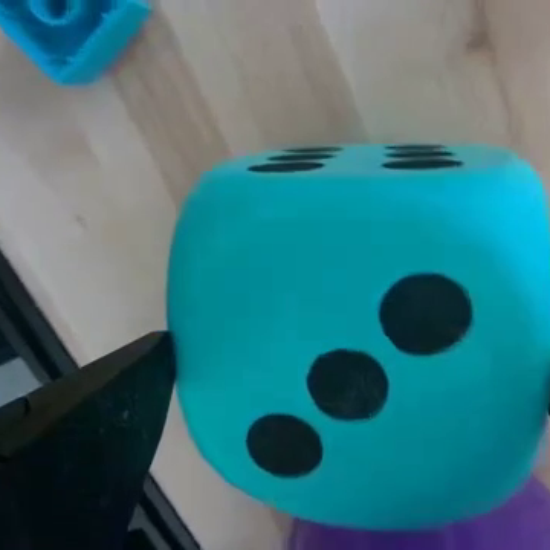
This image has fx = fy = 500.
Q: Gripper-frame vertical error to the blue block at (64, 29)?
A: up: 7.0 centimetres
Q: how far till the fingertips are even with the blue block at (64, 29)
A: roughly 5.3 centimetres
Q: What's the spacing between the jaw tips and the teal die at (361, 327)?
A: roughly 2.1 centimetres
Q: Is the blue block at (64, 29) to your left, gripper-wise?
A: yep
